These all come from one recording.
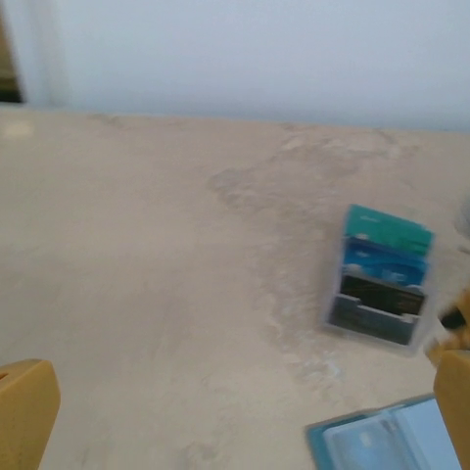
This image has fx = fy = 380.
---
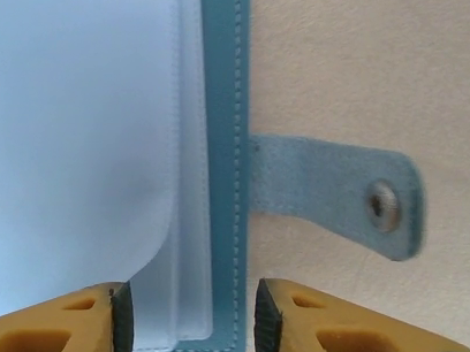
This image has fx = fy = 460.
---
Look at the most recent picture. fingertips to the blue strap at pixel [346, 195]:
4.0 centimetres
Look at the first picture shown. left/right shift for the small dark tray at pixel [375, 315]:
right: 13.4 centimetres
